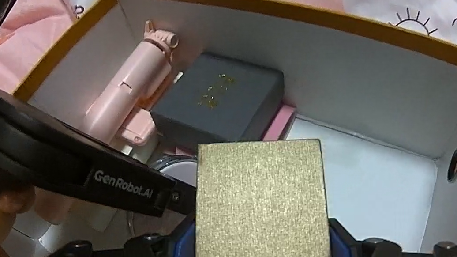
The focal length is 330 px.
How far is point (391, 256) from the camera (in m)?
0.085
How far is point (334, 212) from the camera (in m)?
0.240
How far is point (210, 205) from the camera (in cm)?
13.0
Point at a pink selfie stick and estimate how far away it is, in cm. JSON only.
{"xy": [145, 69], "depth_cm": 24.3}
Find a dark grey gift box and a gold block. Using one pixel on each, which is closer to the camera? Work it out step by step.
Dark grey gift box: at (221, 100), depth ~ 23.5 cm
Gold block: at (260, 195), depth ~ 13.2 cm
Comparison: 13.2 < 23.5
Closer to the camera: gold block
